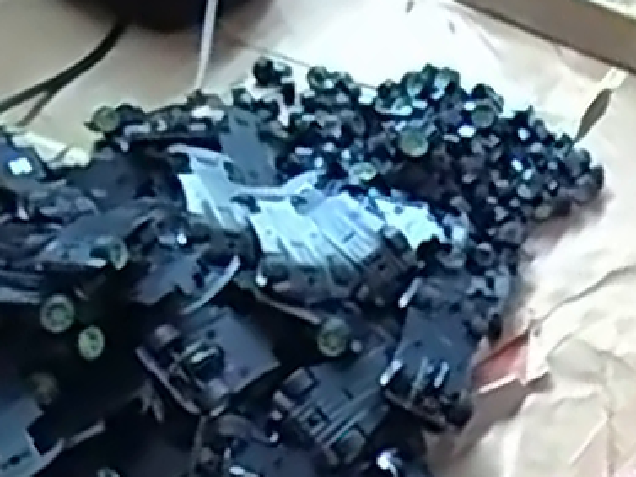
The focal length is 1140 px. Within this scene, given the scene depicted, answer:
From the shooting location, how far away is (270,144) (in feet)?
2.925

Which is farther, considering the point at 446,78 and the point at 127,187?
the point at 446,78

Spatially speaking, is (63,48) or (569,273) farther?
(63,48)

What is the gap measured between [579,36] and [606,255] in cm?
32.0

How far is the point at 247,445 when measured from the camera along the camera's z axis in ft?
2.144

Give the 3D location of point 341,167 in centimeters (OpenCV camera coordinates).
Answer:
(1.8, -5.2, 84.4)

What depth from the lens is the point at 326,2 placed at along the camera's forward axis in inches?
43.81

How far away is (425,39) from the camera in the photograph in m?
1.045

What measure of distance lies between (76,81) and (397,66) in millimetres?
280

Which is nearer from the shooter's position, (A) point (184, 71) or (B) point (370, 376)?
(B) point (370, 376)

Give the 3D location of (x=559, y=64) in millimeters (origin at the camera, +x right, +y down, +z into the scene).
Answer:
(219, -158, 1019)

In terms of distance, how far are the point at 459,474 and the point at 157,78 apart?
486 millimetres

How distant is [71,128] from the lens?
40.25 inches

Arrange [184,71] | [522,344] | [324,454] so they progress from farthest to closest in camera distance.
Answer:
[184,71] > [522,344] > [324,454]

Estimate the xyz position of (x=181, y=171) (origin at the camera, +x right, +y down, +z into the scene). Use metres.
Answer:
(-0.093, -0.046, 0.793)

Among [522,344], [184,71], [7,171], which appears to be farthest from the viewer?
[184,71]

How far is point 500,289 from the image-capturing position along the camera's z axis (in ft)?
2.642

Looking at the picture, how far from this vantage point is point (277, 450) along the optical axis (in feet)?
2.161

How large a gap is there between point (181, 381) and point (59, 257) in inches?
4.11

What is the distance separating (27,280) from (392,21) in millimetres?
494

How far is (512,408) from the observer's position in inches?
29.62

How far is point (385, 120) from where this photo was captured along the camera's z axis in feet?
2.948

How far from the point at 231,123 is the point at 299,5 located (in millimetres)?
285
